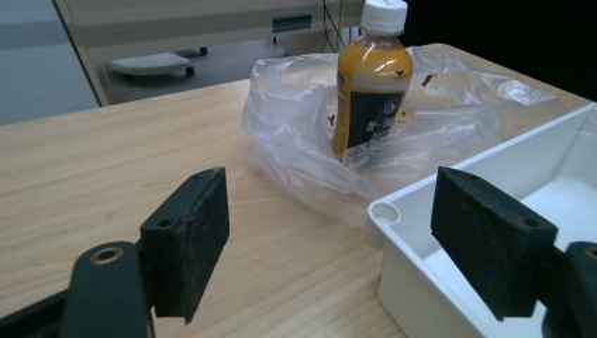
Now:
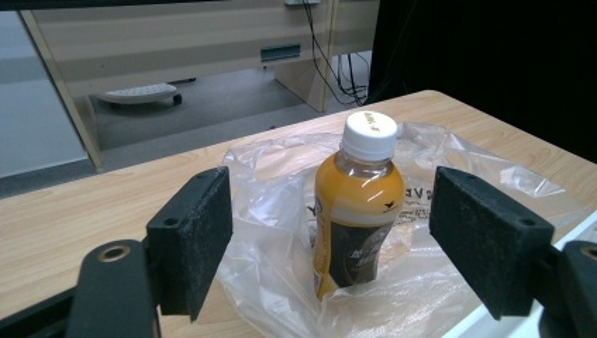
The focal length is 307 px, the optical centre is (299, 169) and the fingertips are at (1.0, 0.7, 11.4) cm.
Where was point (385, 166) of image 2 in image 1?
[396, 39]
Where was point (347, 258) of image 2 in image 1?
[362, 131]
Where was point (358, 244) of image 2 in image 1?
[372, 114]
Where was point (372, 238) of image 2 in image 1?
[384, 110]
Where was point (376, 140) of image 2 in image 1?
[390, 11]
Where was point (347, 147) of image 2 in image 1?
[367, 23]
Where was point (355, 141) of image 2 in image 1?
[373, 15]
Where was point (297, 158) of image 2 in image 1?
[317, 78]
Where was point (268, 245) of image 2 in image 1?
[296, 120]
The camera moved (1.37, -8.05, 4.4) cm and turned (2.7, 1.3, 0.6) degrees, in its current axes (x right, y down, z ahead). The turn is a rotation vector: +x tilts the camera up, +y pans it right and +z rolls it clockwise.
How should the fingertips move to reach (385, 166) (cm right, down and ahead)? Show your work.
In image 1: (396, 39)
Lens distortion: small
Corrected for the turn = (396, 39) rotated by (-2.7, -1.3, -0.6) degrees = (385, 56)
Disparity in y = 56 - 166 = -110 px
Pixels from centre = 56 - 169 = -113 px
Depth = (focal length × move down - pixels from centre × move ahead) / disparity = (307 × (-8.05) - (-113) × 4.4) / (-110) = (-2471.35 - (-497.2)) / (-110) = -1974.15 / (-110) = 17.9 cm
Right of the camera = (x - centre x) × depth / focal length = (385 - 299) × 17.9 / 307 = 5.0 cm
Down from the camera = (y - centre y) × depth / focal length = (166 - 169) × 17.9 / 307 = -0.2 cm
From the fingertips = (right, down, depth) - fingertips = (5.0, -0.2, 17.9) - (1.0, 0.7, 11.4) = (4.0, -0.9, 6.5) cm
Between the fingers? no
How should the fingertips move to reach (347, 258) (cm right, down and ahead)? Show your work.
In image 1: (362, 131)
Lens distortion: small
Corrected for the turn = (362, 131) rotated by (-2.7, -1.3, -0.6) degrees = (354, 145)
Disparity in y = 145 - 258 = -113 px
Pixels from centre = 145 - 169 = -24 px
Depth = (focal length × move down - pixels from centre × move ahead) / disparity = (307 × (-8.05) - (-24) × 4.4) / (-113) = (-2471.35 - (-105.6)) / (-113) = -2365.75 / (-113) = 20.9 cm
Right of the camera = (x - centre x) × depth / focal length = (347 - 299) × 20.9 / 307 = 3.3 cm
Down from the camera = (y - centre y) × depth / focal length = (258 - 169) × 20.9 / 307 = 6.1 cm
From the fingertips = (right, down, depth) - fingertips = (3.3, 6.1, 20.9) - (1.0, 0.7, 11.4) = (2.3, 5.4, 9.5) cm
Between the fingers? no
